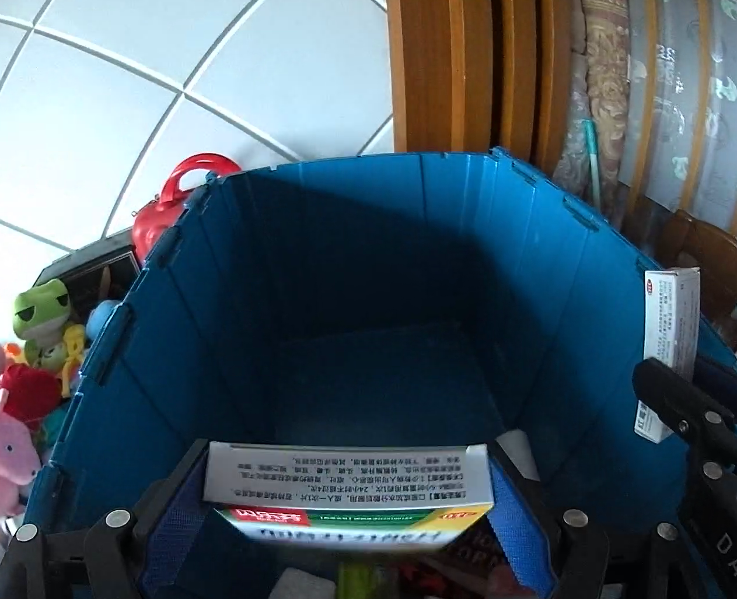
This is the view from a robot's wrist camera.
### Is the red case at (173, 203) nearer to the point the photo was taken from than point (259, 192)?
Nope.

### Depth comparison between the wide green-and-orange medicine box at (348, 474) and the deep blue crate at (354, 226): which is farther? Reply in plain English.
The deep blue crate, I'd say.

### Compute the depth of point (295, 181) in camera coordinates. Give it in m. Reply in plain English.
The depth is 0.456 metres.

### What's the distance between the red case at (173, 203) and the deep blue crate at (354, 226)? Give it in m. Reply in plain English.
Straight line: 0.331 metres.

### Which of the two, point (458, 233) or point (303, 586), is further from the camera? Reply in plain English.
Point (458, 233) is deeper.

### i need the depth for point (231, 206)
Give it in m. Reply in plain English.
About 0.433 metres from the camera.

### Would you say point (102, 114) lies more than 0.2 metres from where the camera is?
Yep.

